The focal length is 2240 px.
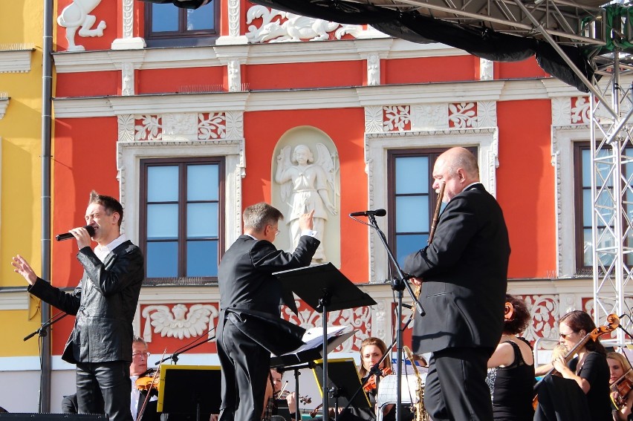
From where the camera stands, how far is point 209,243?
29.5 meters

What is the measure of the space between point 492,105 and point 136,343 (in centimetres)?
993

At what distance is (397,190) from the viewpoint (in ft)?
95.6

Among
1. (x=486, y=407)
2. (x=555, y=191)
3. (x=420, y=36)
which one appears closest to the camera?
(x=486, y=407)

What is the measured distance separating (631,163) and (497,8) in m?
8.01

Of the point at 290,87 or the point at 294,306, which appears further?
the point at 290,87

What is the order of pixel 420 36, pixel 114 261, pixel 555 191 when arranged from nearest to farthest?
pixel 114 261 → pixel 420 36 → pixel 555 191

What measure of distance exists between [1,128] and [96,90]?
138 centimetres

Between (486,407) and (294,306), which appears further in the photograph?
(294,306)

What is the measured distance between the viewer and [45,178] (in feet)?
97.3

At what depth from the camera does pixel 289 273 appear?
1471 cm

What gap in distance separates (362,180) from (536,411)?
1537 cm

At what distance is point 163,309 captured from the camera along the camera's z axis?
29.0 meters

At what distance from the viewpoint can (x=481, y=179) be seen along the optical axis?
28687mm

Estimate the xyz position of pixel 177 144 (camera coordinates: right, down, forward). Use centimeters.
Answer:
(-184, -87, 2950)

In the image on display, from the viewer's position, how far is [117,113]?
29844mm

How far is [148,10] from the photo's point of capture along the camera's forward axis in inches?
1198

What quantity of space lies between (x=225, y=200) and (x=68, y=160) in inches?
88.1

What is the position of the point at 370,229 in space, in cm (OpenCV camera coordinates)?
(69, 24, 2870)

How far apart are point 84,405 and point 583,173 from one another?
14740 millimetres

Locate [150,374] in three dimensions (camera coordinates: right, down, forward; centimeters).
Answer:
(-145, 143, 1950)

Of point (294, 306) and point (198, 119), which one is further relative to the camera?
point (198, 119)

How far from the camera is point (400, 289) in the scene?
563 inches
